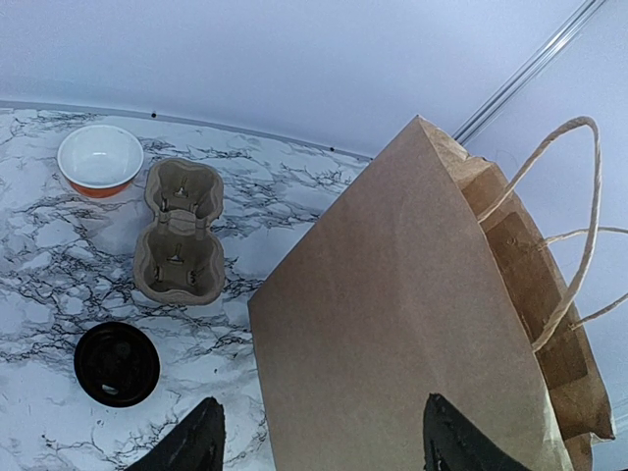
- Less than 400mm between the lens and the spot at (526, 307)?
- yes
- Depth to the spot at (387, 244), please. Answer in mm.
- 212mm
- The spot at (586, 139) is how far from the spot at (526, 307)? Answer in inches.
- 25in
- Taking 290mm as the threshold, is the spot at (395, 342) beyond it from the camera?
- no
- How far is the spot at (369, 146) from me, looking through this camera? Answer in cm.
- 81cm
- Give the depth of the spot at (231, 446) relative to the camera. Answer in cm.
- 30cm
